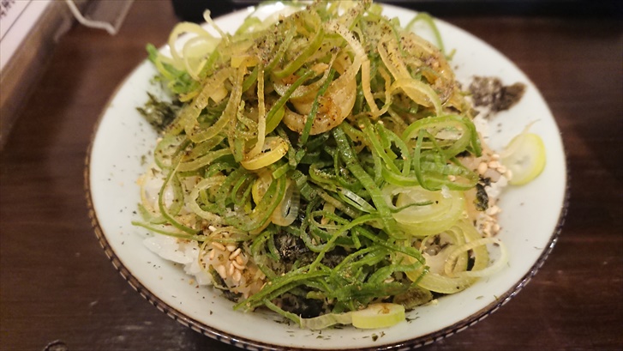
Tell me if the yellow-green onion strip located at column 423, row 208 is beyond 80 mm from the camera. (Y/N)
Answer:
Y
What is the distance between the camera and the sliced leek ring located at column 378, row 316? Give it in millimetres. Leave out the unit.
Answer:
157
depth of the crumbled nori located at column 495, row 93
Give it in millimetres. Leave out the unit.
Answer:
219
What's the depth of the point at column 5, row 199 in this frame? Give it in millimetres. Leave out the unit.
Answer:
227
depth from camera for the point at column 616, row 76
Give it in millimetres. Leave out the unit.
Answer:
268
Please report the distance between the lens and the point at column 503, row 10. Give it in millimetres. Leave out the unit.
Answer:
307
Please give distance of the yellow-green onion strip located at column 423, row 208 from the crumbled nori located at column 495, row 93. Give it in millimetres. Leave out the unit.
Answer:
80
